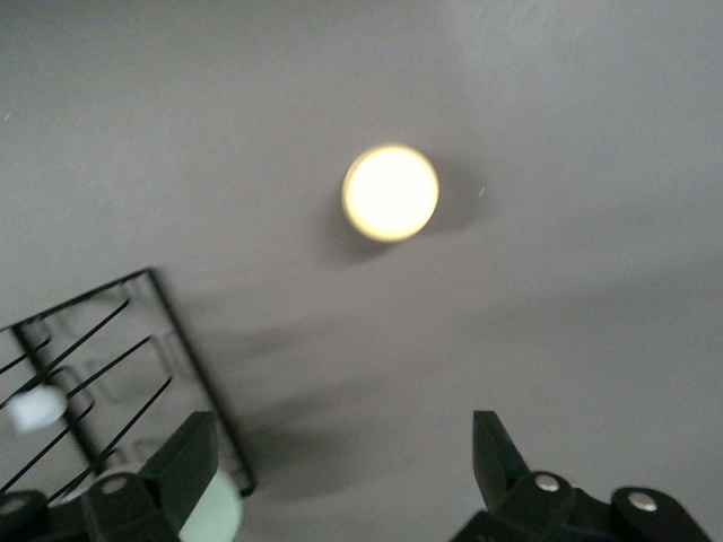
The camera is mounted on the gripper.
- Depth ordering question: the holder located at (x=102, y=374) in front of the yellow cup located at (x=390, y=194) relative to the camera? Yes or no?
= no
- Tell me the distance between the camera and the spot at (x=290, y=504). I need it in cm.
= 41.5
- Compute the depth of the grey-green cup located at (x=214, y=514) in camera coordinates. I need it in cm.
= 29.9
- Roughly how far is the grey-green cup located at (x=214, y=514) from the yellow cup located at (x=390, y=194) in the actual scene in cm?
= 24.9
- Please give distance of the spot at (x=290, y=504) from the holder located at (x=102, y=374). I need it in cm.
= 21.2
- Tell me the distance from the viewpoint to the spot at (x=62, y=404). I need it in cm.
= 24.0
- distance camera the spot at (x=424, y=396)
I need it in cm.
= 39.5
